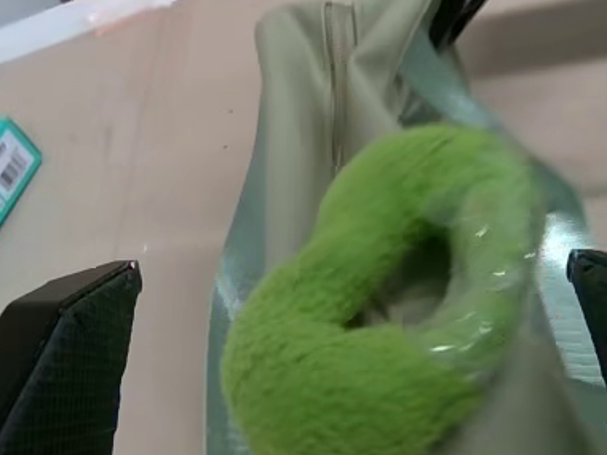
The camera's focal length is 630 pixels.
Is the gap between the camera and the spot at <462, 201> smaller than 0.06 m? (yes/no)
no
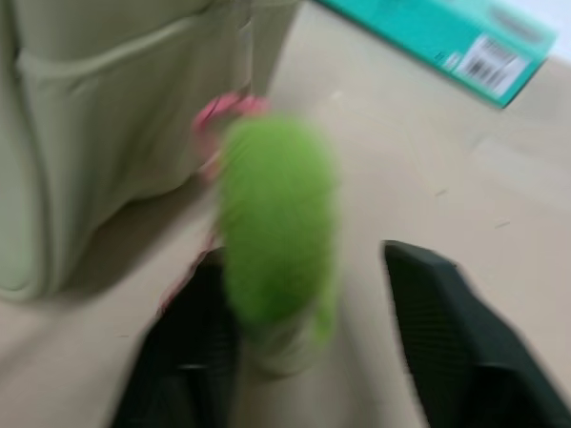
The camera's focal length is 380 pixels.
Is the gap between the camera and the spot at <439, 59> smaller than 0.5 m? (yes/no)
yes
